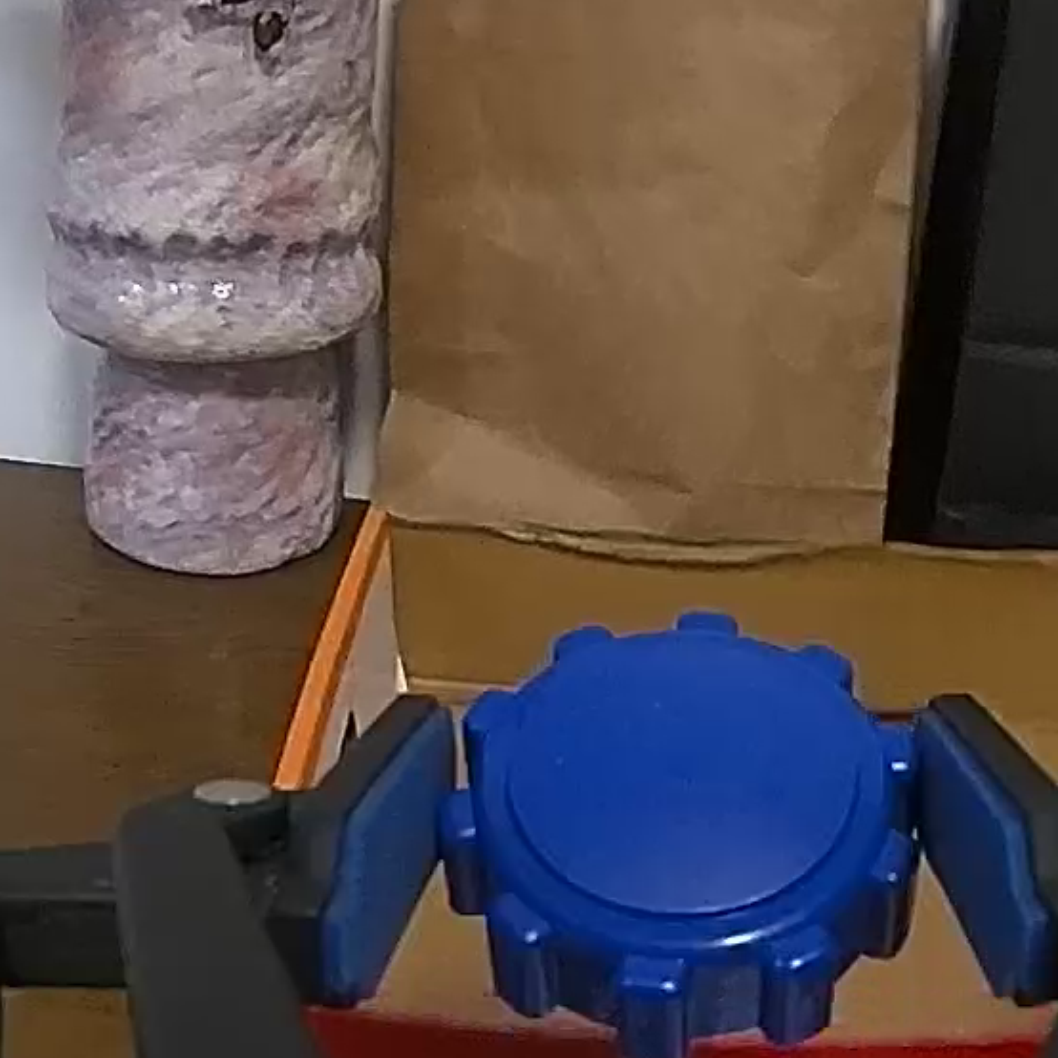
> will need to grip the blue ridged lid near x=680, y=822, how wide is it
~4.6 cm.
> how far away is the brown paper bag near x=650, y=123 from the camera in this shot
~53.5 cm.
